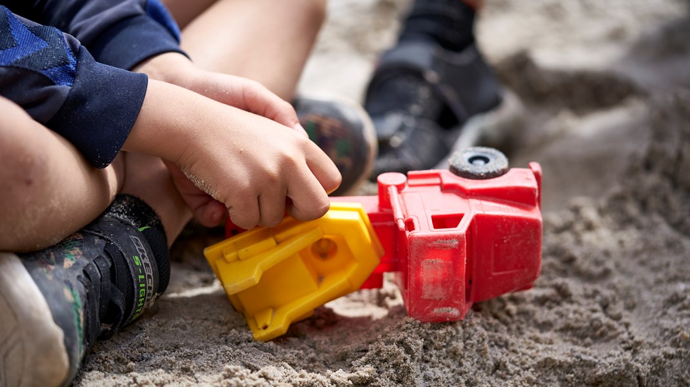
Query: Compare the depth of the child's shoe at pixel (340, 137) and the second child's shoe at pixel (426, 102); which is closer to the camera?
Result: the child's shoe
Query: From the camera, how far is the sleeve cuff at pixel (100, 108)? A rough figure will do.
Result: 21 inches
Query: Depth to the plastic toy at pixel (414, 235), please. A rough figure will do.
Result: 22 inches
